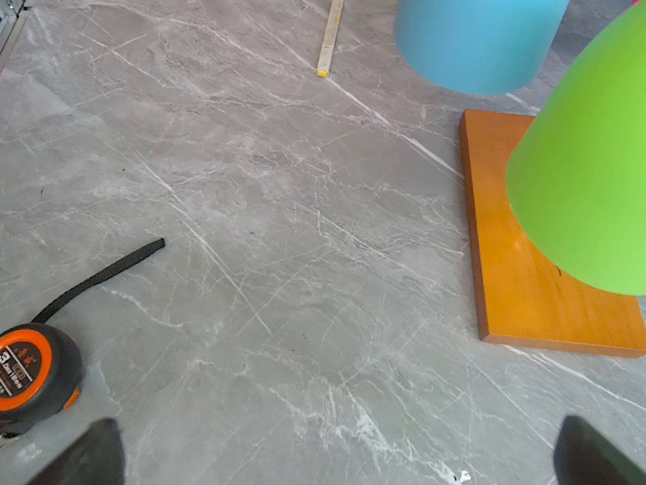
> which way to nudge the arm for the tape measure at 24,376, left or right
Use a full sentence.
Relative to the end effector, the tape measure at 24,376 falls on the left.
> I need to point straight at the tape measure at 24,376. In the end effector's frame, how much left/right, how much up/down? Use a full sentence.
To center the tape measure at 24,376 on the tool axis, the gripper moves 191 mm left and 129 mm down.
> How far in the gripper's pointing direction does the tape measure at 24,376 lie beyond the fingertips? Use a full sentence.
Measured along the approach axis, the fingertips are short of the tape measure at 24,376 by 135 mm.
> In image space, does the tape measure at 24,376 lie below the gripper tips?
No.
